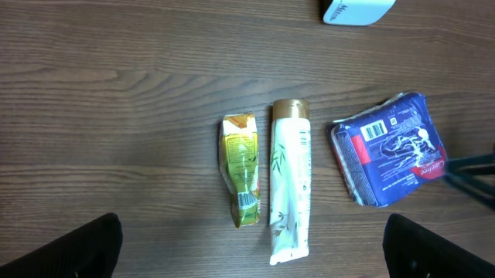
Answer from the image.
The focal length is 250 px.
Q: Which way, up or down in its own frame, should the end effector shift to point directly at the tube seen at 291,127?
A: down
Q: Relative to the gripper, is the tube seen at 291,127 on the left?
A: no
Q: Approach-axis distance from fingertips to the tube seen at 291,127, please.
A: 21.3 centimeters
